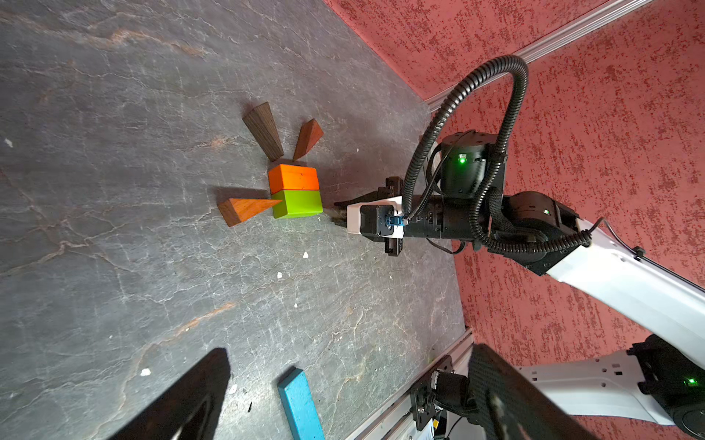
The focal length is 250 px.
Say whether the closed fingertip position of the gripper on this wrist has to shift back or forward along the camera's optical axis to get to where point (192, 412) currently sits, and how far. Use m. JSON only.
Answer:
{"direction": "back", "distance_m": 0.021}

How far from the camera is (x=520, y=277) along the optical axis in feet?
2.350

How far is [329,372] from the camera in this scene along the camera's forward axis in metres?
0.340

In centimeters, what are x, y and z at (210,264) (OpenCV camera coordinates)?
(-14.2, 4.4, 25.3)

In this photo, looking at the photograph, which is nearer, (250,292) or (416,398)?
(250,292)

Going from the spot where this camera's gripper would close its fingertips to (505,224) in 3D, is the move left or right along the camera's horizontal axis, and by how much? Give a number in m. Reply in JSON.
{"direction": "right", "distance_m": 0.178}

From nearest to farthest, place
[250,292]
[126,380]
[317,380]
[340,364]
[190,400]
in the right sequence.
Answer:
1. [190,400]
2. [126,380]
3. [250,292]
4. [317,380]
5. [340,364]

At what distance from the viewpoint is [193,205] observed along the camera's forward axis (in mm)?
250

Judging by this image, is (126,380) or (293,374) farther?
(293,374)

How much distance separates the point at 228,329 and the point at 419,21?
709 millimetres

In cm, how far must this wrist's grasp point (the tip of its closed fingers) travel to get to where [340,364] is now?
30.2

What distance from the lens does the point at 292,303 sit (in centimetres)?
31.6

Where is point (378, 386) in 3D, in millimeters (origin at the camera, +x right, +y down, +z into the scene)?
(48, 262, 411)

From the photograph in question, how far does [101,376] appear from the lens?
18.2 centimetres

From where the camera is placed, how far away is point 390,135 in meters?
0.613

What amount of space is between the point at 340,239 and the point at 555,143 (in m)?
0.686

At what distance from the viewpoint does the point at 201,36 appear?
0.289 m

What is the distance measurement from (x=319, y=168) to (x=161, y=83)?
214mm

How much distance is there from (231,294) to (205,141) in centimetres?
15.8

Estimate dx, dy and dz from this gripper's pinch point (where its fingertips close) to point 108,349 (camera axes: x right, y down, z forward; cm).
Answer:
(-18.3, 4.3, 9.2)

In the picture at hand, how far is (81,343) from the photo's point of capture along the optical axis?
17.8cm

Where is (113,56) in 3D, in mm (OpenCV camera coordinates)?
(-214, -137, 223)

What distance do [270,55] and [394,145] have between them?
13.71 inches

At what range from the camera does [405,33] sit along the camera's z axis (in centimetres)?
62.2

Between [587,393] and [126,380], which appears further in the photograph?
[587,393]

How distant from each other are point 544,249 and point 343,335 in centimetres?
27.7

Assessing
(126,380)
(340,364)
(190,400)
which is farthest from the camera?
(340,364)
